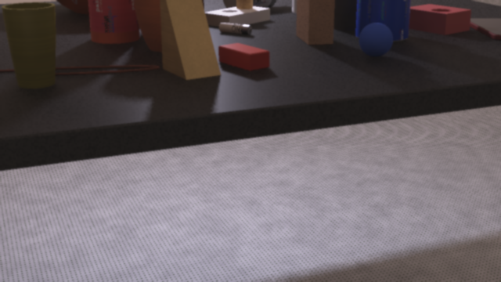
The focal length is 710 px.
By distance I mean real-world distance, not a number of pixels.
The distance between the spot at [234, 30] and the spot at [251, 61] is 23.4 cm.
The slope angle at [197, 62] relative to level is 61 degrees.
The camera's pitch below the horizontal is 19 degrees.
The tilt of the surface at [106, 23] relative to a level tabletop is 90 degrees.
